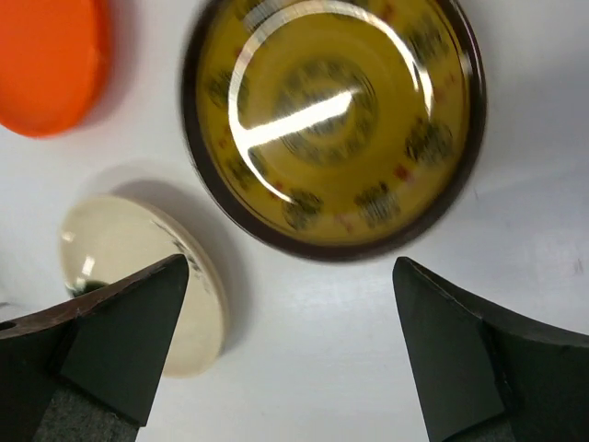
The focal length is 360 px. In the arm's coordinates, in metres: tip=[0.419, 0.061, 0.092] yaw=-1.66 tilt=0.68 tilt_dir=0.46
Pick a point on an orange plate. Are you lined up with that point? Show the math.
Orange plate: at (56, 41)
Spot straight below the gripper: (334, 223)
Gap right in the image ≈ -0.191 m
Gap up in the image ≈ 0.103 m
Image right, in the arm's axes = (cos(yaw), sin(yaw)) = (cos(-1.66), sin(-1.66)) = (-0.089, -0.996)
Image up, in the arm's axes = (-sin(yaw), cos(yaw)) = (0.996, -0.089)
Move = gap right × image right + gap up × image up = -0.191 × (-0.089, -0.996) + 0.103 × (0.996, -0.089) = (0.120, 0.181) m
Target = tip + move = (0.419, 0.061) + (0.120, 0.181) = (0.539, 0.242) m
Length of the move = √(0.120² + 0.181²) = 0.217 m
Lined up (within 0.02 m)? 0.217 ≥ 0.02, so no
